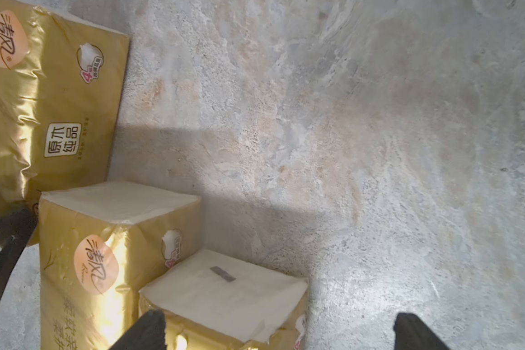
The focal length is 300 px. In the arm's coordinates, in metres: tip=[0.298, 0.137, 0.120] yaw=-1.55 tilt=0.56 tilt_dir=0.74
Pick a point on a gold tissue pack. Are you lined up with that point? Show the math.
Gold tissue pack: at (42, 63)
Where the gripper would land: (343, 228)
Error right in the picture ≈ -0.182 m
Error up in the picture ≈ 0.098 m
Picture right, in the arm's axes = (cos(yaw), sin(yaw)) = (cos(-1.55), sin(-1.55)) = (0.021, -1.000)
Picture up, in the arm's axes = (-sin(yaw), cos(yaw)) = (1.000, 0.021)
Move = error right * picture right + error up * picture up = -0.182 * (0.021, -1.000) + 0.098 * (1.000, 0.021) = (0.094, 0.184) m
Goal = tip + move = (0.298, 0.137) + (0.094, 0.184) = (0.392, 0.321) m
Distance to move = sqrt(0.094^2 + 0.184^2) = 0.207 m
Lined up (within 0.02 m)? 0.207 >= 0.02, so no
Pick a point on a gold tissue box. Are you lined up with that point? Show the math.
Gold tissue box: at (117, 229)
Where the gripper would land: (343, 228)
Error right in the picture ≈ -0.110 m
Error up in the picture ≈ 0.006 m
Picture right, in the arm's axes = (cos(yaw), sin(yaw)) = (cos(-1.55), sin(-1.55)) = (0.021, -1.000)
Picture up, in the arm's axes = (-sin(yaw), cos(yaw)) = (1.000, 0.021)
Move = error right * picture right + error up * picture up = -0.110 * (0.021, -1.000) + 0.006 * (1.000, 0.021) = (0.004, 0.110) m
Goal = tip + move = (0.298, 0.137) + (0.004, 0.110) = (0.302, 0.247) m
Distance to move = sqrt(0.004^2 + 0.110^2) = 0.110 m
Lined up (within 0.02 m)? 0.110 >= 0.02, so no
